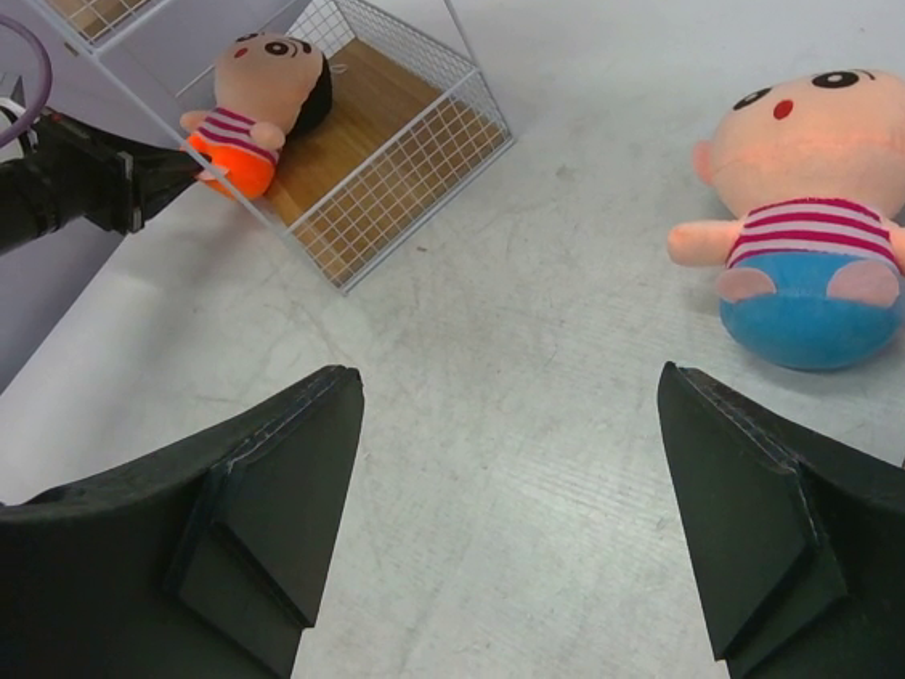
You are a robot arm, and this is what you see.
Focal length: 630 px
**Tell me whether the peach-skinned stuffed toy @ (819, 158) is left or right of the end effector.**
right

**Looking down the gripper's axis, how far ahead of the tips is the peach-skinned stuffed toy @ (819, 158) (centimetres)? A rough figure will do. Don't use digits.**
eighteen centimetres

